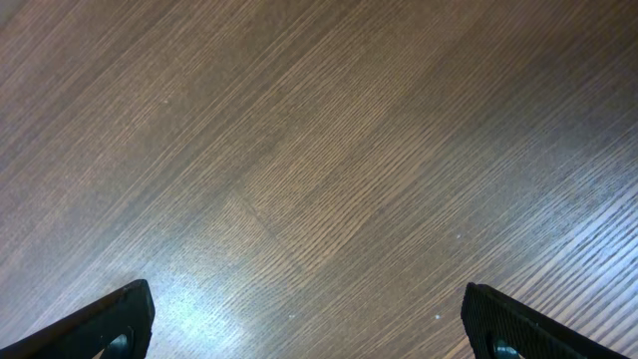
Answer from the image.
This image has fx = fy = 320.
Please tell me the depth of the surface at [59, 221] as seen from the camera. Roughly 30.7 centimetres.
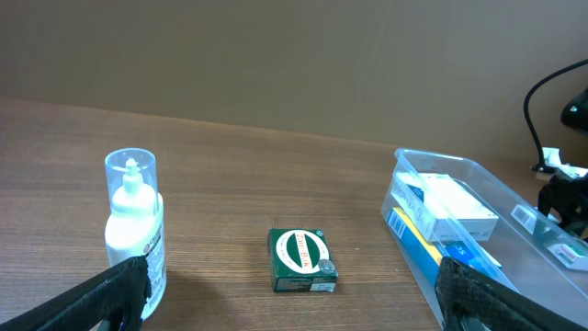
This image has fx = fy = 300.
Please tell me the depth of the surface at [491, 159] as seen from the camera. Roughly 73.9 centimetres.
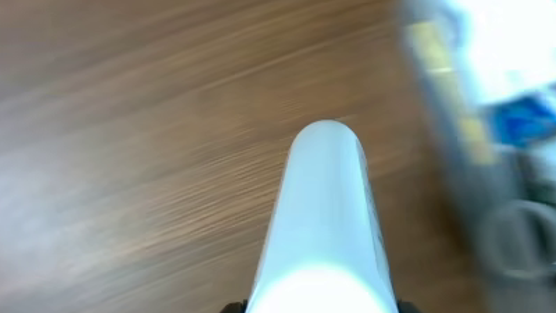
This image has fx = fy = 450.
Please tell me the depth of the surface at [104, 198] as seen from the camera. Roughly 33.2 centimetres.
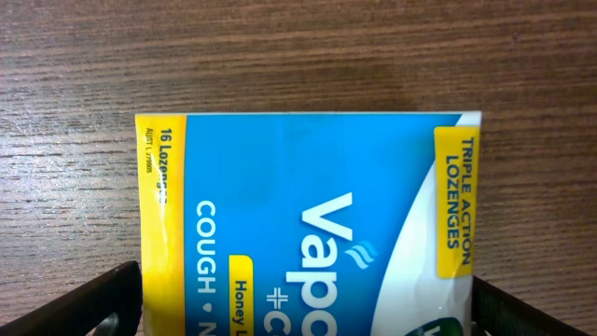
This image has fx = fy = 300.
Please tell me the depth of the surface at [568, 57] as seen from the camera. Roughly 10.4 centimetres.
